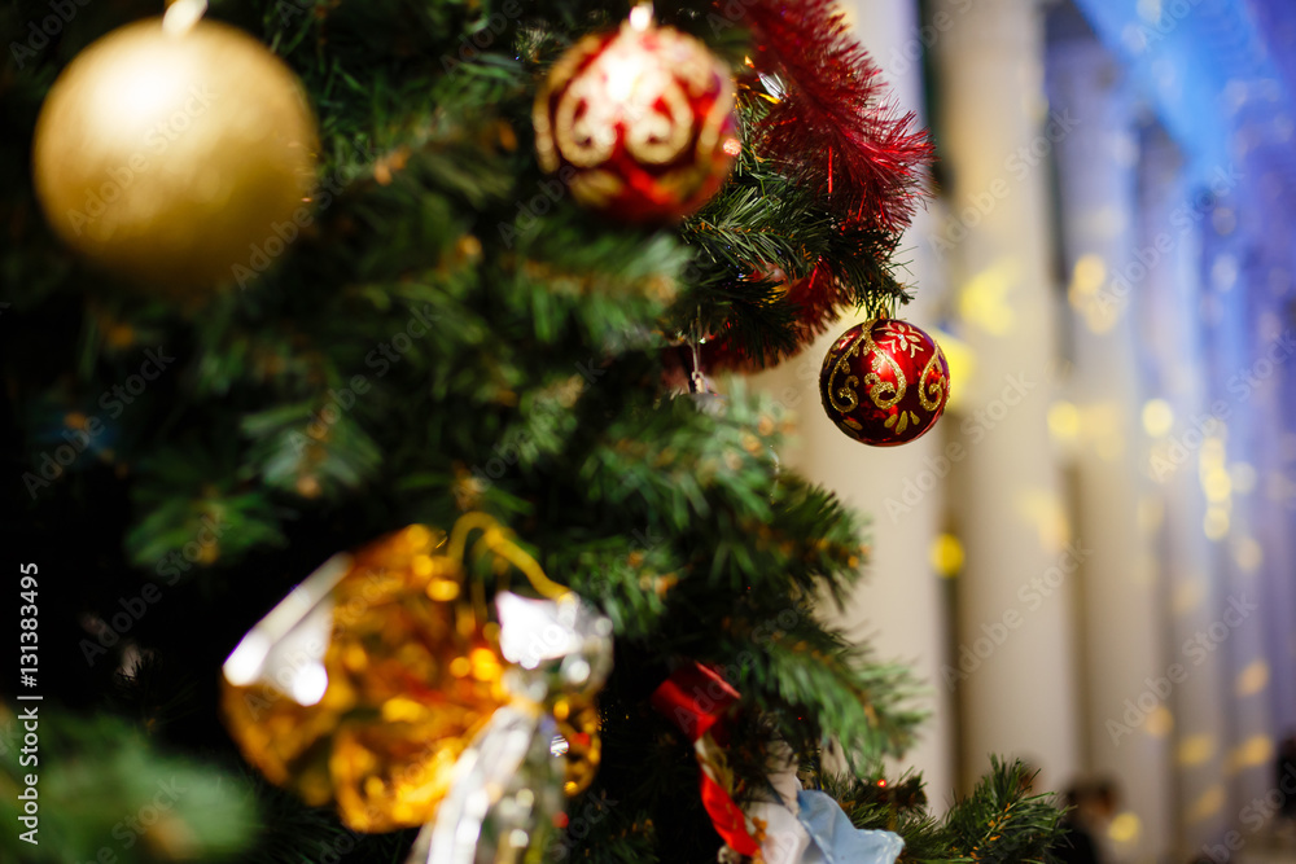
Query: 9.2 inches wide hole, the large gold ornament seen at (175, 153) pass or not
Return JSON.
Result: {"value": true}
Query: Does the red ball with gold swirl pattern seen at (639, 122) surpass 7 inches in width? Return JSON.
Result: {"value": false}
